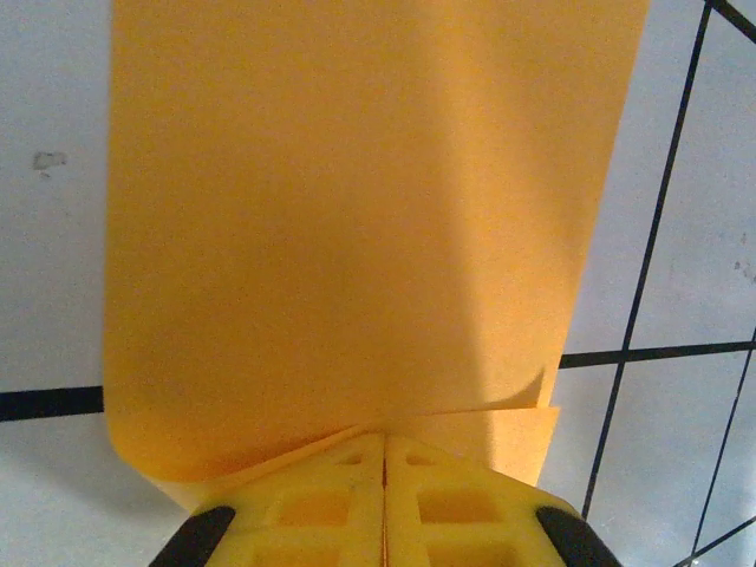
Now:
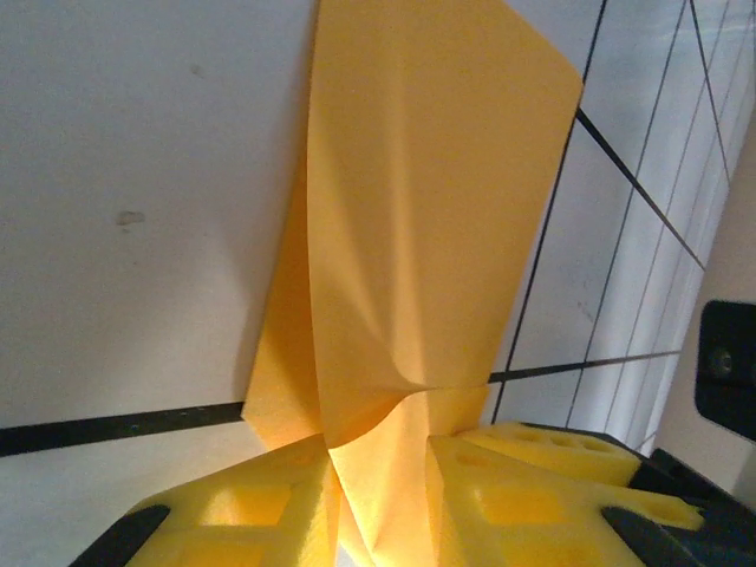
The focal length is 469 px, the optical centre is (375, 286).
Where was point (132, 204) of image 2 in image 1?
[49, 144]
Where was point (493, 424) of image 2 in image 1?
[605, 416]
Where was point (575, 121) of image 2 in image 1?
[710, 11]
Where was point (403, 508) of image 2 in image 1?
hidden
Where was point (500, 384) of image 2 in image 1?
[615, 366]
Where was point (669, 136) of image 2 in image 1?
out of view
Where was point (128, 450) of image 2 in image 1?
[92, 425]
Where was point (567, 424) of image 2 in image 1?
[730, 421]
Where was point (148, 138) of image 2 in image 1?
[55, 64]
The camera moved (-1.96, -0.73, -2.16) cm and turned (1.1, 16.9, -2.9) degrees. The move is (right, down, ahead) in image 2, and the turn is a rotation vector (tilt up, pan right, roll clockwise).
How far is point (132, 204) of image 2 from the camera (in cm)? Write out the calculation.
Same point in image 1: (49, 144)
Lens distortion: small
With the camera's turn undone = (49, 144) rotated by (-1.1, -16.9, 2.9) degrees = (-203, 85)
Parallax in x = -203 - 132 = -335 px
Pixels from centre = -203 - 375 = -578 px
Depth = (focal length · move right - pixels from centre · move ahead) / parallax = (469 · (-1.96) - (-578) · (-2.16)) / (-335) = (-919.24 - 1248.48) / (-335) = -2167.72 / (-335) = 6.5 cm
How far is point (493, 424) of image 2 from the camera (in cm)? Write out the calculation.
Same point in image 1: (605, 416)
Lens distortion: small
With the camera's turn undone = (605, 416) rotated by (-1.1, -16.9, 2.9) degrees = (446, 421)
Parallax in x = 446 - 493 = -47 px
Pixels from centre = 446 - 375 = 71 px
Depth = (focal length · move right - pixels from centre · move ahead) / parallax = (469 · (-1.96) - 71 · (-2.16)) / (-47) = (-919.24 - (-153.36)) / (-47) = -765.88 / (-47) = 16.3 cm
